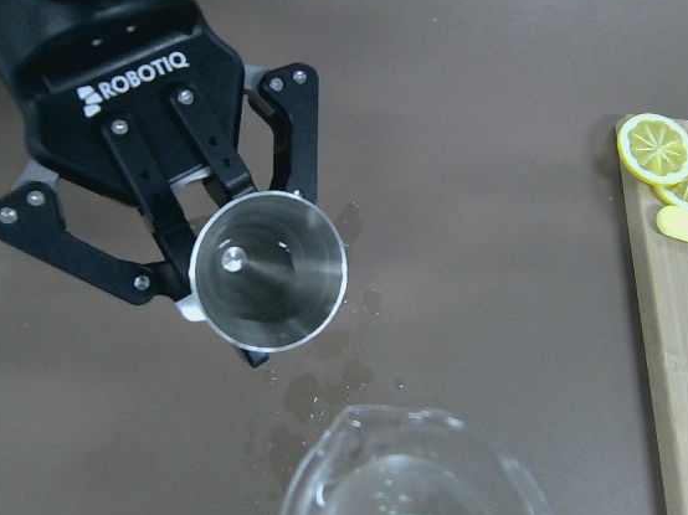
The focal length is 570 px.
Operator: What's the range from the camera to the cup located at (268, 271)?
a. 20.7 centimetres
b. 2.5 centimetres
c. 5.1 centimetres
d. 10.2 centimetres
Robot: a
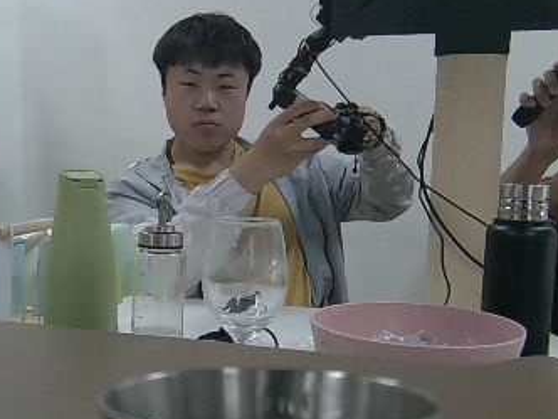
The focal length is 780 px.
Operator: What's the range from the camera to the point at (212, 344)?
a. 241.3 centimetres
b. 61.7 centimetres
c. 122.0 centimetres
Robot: b
